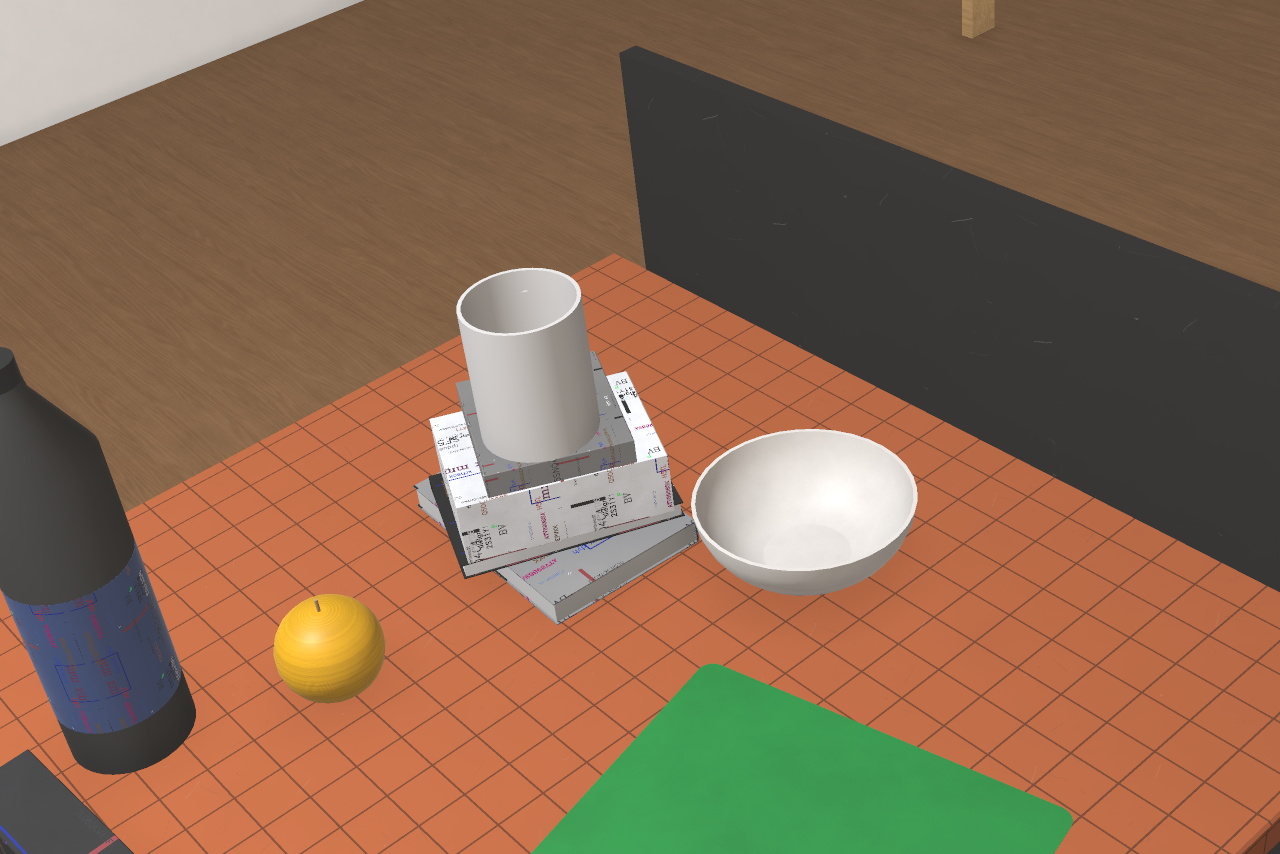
From the mug at column 529, row 368, how far is the bowl at column 805, row 510? About 0.26m.
From where this photo was taken, how far away is the mug at column 529, row 368? About 1.19m.
What depth would a depth sensor at the camera report for the bowl at column 805, row 510? About 1.32m.
What's the length of the vector from point column 42, row 13 to point column 926, row 400? About 3.12m.
depth from camera for point column 926, row 400 About 1.48m.
At what distance from the camera does point column 1237, row 231 appear? About 3.17m.
What's the z-distance of point column 460, row 687 from the camera? About 1.21m.
